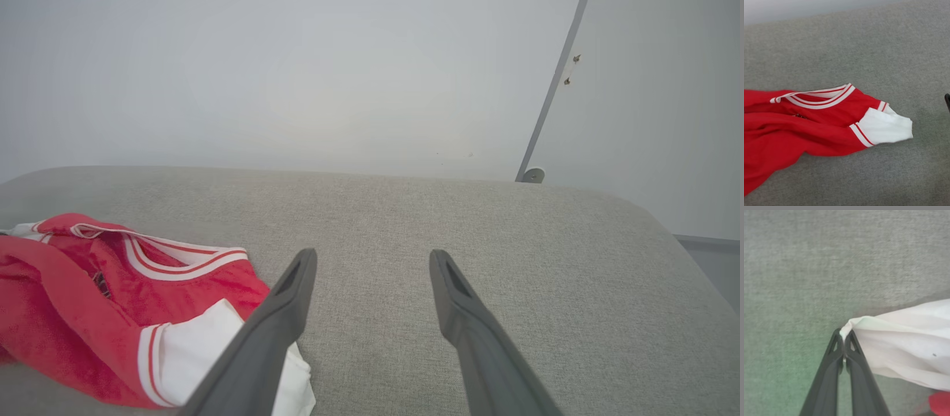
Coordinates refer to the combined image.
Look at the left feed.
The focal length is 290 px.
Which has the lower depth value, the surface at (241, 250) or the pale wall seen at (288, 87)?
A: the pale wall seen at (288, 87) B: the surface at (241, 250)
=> B
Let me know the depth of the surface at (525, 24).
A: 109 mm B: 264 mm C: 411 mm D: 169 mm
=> C
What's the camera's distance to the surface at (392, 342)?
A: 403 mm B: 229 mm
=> B
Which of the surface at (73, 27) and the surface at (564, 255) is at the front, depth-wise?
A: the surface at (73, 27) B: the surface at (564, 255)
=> B
